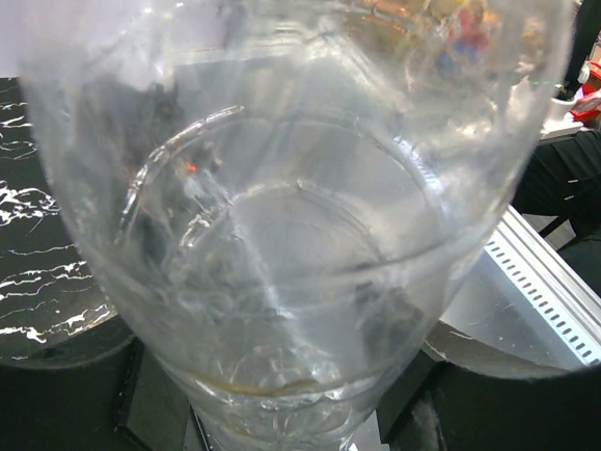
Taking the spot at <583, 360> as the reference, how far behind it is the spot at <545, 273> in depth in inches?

approx. 3.3 inches

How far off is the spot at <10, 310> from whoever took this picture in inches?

approx. 15.6 inches

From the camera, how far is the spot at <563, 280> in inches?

approx. 23.9 inches

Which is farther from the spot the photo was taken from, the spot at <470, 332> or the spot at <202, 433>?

the spot at <470, 332>

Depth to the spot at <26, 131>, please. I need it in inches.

approx. 21.6 inches

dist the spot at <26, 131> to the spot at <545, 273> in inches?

approx. 30.7 inches

